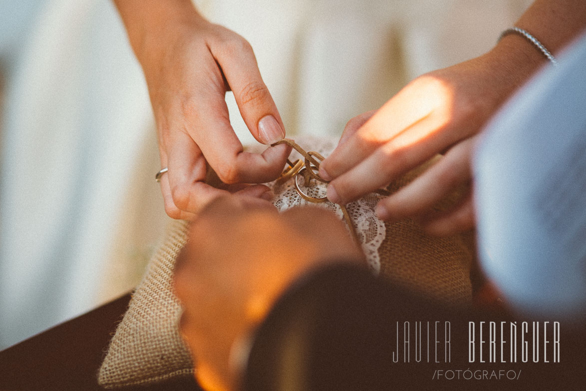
real length of the burlap pillow - 0.211 m
the burlap pillow camera depth - 0.254 m
the silver chain bracelet depth value - 0.310 m
